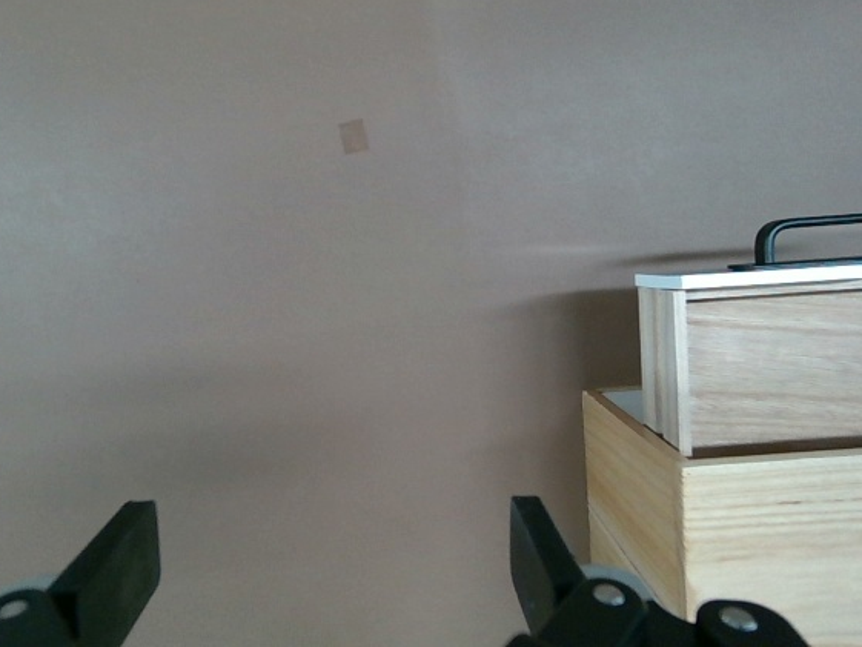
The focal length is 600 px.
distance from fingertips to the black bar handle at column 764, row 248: 40.1 cm.
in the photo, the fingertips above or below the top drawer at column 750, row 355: Below.
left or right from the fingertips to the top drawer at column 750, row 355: Right.
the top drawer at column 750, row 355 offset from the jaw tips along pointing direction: 24.8 cm.
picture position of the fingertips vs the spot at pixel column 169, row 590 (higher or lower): Higher.
